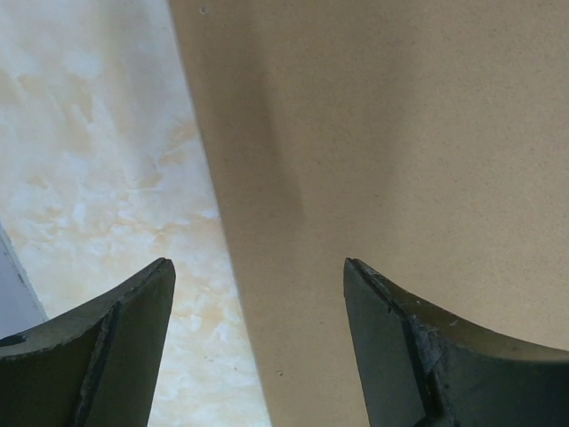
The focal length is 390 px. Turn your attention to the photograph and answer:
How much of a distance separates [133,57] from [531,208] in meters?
0.190

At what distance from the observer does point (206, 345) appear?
237 millimetres

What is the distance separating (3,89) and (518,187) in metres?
0.247

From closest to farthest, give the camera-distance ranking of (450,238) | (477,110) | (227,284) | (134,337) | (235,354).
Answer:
(134,337)
(477,110)
(450,238)
(227,284)
(235,354)

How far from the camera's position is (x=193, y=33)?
6.30 inches

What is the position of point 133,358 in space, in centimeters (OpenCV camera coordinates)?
(-4.0, 3.8, 9.9)

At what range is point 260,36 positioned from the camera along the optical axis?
15.8cm

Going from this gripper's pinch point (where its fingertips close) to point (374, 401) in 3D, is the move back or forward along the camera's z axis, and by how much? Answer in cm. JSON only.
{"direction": "back", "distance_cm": 3.7}

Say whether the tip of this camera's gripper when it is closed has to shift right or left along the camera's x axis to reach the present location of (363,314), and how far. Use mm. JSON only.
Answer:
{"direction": "right", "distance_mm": 35}

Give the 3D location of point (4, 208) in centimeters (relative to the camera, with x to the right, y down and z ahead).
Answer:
(-16.2, -0.3, 21.0)

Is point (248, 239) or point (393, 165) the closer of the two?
point (393, 165)

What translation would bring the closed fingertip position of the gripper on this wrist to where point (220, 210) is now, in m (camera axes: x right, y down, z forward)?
(-0.023, -0.021, 0.046)

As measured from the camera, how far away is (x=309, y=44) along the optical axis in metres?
0.158

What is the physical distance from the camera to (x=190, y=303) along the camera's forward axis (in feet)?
0.735

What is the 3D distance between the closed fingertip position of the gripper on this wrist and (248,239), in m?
0.052

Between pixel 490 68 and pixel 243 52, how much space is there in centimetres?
9.9

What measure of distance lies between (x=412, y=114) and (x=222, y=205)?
98 mm

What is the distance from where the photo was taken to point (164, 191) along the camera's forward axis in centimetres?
19.4

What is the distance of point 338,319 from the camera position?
215mm

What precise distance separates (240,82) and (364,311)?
10.9 centimetres

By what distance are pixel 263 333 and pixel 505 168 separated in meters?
0.151

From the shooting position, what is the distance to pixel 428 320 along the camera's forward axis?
0.087 meters

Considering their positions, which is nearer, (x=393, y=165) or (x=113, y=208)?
(x=393, y=165)

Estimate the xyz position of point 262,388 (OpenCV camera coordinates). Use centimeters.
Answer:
(-1.4, 11.3, 24.6)

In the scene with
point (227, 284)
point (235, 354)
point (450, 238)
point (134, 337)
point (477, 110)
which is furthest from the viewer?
point (235, 354)

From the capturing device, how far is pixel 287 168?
0.595 feet

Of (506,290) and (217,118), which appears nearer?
(217,118)
